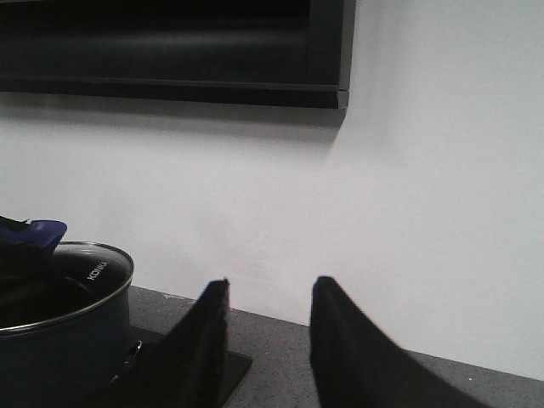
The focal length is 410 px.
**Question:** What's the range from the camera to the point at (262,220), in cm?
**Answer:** 57 centimeters.

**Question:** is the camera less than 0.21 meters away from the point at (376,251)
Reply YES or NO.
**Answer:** NO.

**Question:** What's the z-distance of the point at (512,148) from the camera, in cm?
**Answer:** 45 centimeters.

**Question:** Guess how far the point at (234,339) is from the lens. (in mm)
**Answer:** 552 millimeters.

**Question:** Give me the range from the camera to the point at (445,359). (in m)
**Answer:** 0.53 meters.

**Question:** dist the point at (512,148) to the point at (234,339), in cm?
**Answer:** 40 centimeters.

